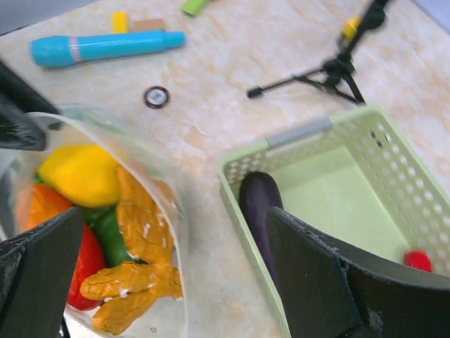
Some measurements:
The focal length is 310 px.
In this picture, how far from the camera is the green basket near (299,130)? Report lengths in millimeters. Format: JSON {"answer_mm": 339}
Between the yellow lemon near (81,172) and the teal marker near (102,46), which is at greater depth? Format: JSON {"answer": "teal marker"}
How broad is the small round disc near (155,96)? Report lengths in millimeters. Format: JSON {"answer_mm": 39}
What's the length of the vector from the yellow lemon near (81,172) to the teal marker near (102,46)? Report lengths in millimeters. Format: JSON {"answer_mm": 297}
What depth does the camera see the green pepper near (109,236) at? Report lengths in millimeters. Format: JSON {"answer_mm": 252}
